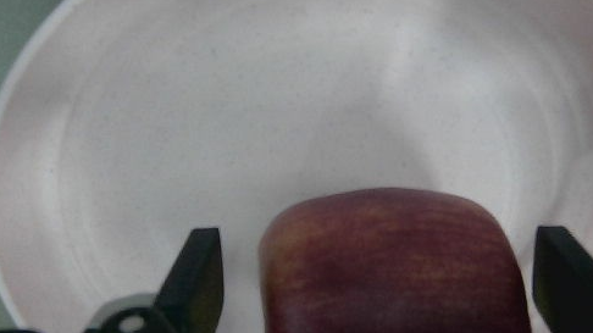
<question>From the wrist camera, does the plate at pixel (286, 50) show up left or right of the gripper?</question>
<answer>left</answer>
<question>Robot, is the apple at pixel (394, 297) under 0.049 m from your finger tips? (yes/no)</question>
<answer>yes</answer>
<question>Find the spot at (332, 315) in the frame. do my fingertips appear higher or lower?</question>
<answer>higher</answer>
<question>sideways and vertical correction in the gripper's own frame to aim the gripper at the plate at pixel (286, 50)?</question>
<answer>left 0.026 m / up 0.053 m</answer>
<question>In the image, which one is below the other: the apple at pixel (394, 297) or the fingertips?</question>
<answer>the apple at pixel (394, 297)</answer>
